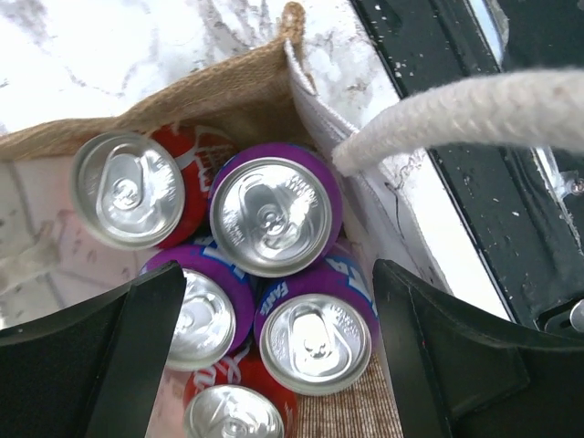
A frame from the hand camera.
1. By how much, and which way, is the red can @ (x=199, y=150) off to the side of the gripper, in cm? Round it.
4 cm left
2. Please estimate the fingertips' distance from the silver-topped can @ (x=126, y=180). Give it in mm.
78 mm
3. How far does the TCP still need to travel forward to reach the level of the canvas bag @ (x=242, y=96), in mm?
51 mm
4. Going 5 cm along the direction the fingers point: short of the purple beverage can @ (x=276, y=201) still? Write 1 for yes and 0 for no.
0
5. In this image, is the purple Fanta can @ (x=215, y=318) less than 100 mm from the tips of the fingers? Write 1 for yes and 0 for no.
1
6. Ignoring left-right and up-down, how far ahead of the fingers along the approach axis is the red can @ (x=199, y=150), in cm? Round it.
6 cm
